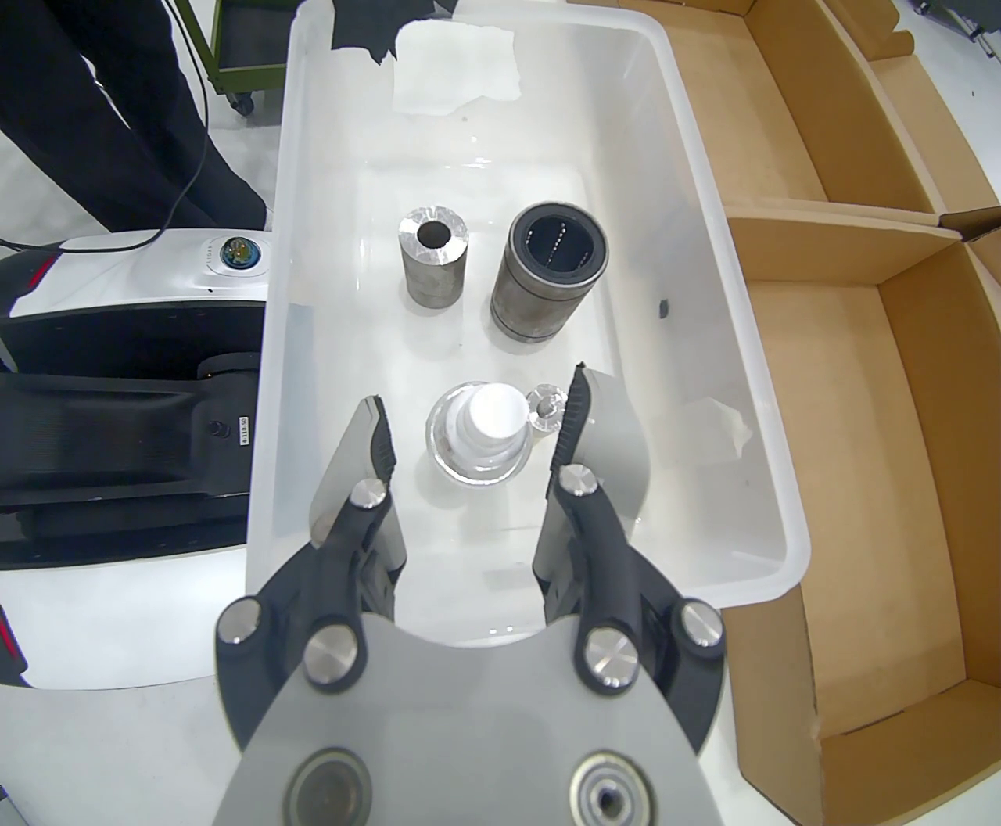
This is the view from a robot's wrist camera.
- Is a finger opening of 8 centimeters wide enough for the steel cylinder?
[A] No
[B] Yes
- B
- Going from the bearing at 547,274 to the steel cylinder at 431,263, what are the camera-frame left/right, up/down and forward/back distances?
[A] right by 5.9 centimeters, up by 1.3 centimeters, forward by 2.1 centimeters
[B] left by 5.9 centimeters, up by 1.3 centimeters, forward by 2.1 centimeters
- B
